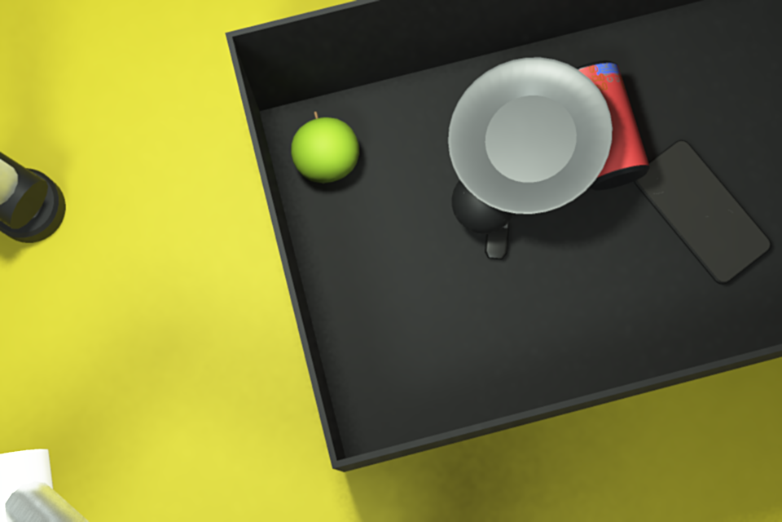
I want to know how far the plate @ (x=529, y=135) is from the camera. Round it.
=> 4 ft
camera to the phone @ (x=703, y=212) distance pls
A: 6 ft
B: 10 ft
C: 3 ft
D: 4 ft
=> D
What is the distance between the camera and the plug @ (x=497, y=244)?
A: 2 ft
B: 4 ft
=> B
